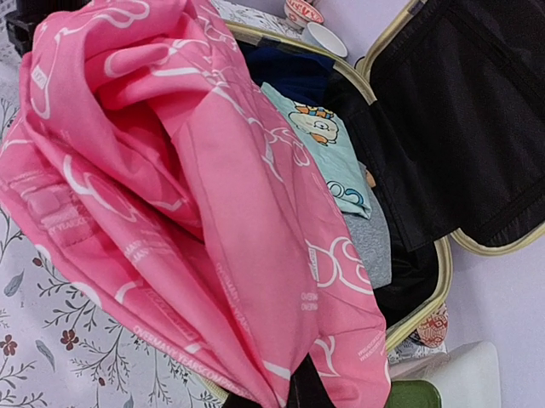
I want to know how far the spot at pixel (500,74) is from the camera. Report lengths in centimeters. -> 30.0 cm
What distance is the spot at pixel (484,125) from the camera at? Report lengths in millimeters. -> 335 mm
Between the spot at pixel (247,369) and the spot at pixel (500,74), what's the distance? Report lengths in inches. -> 18.3 in
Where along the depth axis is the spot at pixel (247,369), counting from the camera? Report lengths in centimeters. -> 6.4 cm
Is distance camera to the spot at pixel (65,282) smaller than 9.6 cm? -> no
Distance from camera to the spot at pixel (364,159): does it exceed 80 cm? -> no
